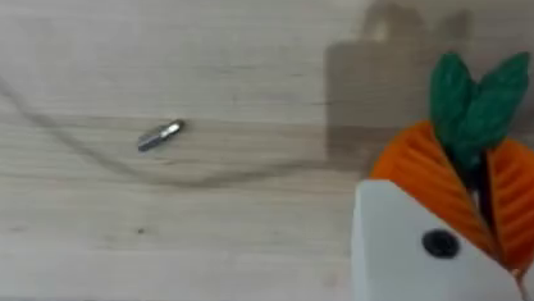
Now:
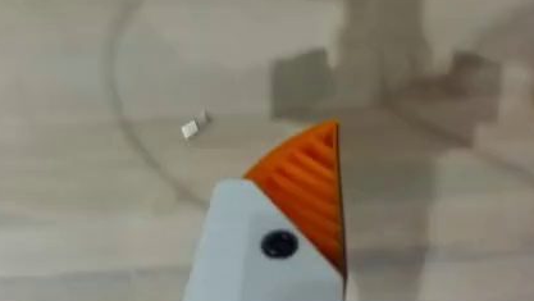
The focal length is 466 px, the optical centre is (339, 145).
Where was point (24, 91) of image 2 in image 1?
out of view
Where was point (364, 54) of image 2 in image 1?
[498, 27]
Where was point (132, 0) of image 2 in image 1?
out of view
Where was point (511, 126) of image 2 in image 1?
out of view
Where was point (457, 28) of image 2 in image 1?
out of view
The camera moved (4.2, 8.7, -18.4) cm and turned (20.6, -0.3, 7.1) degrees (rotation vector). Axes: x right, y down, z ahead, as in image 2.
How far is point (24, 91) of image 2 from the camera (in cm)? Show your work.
In image 1: out of view, so can't triangulate
Estimated depth ≈ 36.9 cm
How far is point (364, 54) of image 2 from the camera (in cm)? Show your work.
In image 1: (498, 27)
Lens distortion: small
Without the rotation = (498, 27) rotated by (-20.6, 0.3, -7.1) degrees = (491, 178)
Disparity in x = 491 - 364 = 127 px
Pixels from centre = 491 - 339 = 152 px
Depth = (focal length × move right - pixels from centre × move ahead) / disparity = (466 × 4.2 - 152 × (-18.4)) / 127 = (1957.2 - (-2796.8)) / 127 = 4754 / 127 = 37.4 cm
